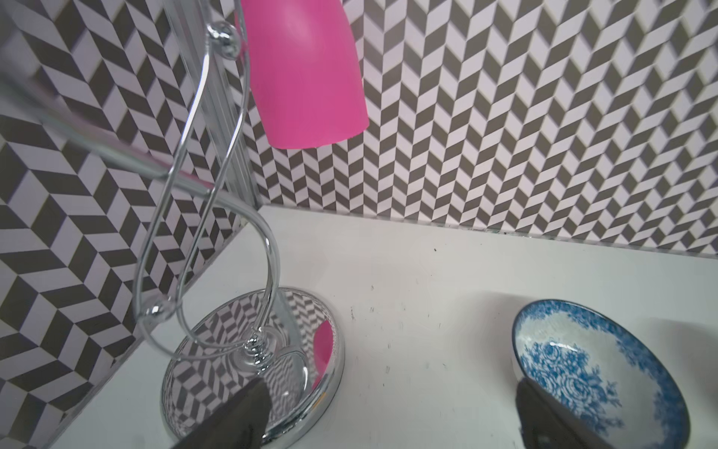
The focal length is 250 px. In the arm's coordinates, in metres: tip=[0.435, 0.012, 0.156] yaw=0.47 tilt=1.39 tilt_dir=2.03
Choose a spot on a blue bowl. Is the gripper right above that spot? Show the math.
Blue bowl: at (599, 369)
Going straight down, the gripper lands: below the image
Offset right in the image ≈ 0.203 m
Offset up in the image ≈ 0.065 m
Image right, in the arm's axes = (cos(yaw), sin(yaw)) = (cos(0.47), sin(0.47)) = (0.892, 0.453)
Image up, in the arm's axes = (-sin(yaw), cos(yaw)) = (-0.453, 0.892)
Move = offset right * image right + offset up * image up = 0.203 * (0.892, 0.453) + 0.065 * (-0.453, 0.892) = (0.152, 0.150) m
New position = tip + move = (0.435, 0.012) + (0.152, 0.150) = (0.587, 0.162) m
Length of the move = sqrt(0.152^2 + 0.150^2) = 0.214 m
Lined up (within 0.02 m)? 0.214 >= 0.02, so no
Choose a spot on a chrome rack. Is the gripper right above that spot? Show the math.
Chrome rack: at (252, 361)
Going straight down, the gripper lands: below the image
Offset right in the image ≈ -0.105 m
Offset up in the image ≈ 0.071 m
Image right, in the arm's axes = (cos(yaw), sin(yaw)) = (cos(0.47), sin(0.47)) = (0.892, 0.453)
Image up, in the arm's axes = (-sin(yaw), cos(yaw)) = (-0.453, 0.892)
Move = offset right * image right + offset up * image up = -0.105 * (0.892, 0.453) + 0.071 * (-0.453, 0.892) = (-0.126, 0.016) m
New position = tip + move = (0.435, 0.012) + (-0.126, 0.016) = (0.309, 0.028) m
Length of the move = sqrt((-0.126)^2 + 0.016^2) = 0.127 m
Lined up (within 0.02 m)? 0.127 >= 0.02, so no
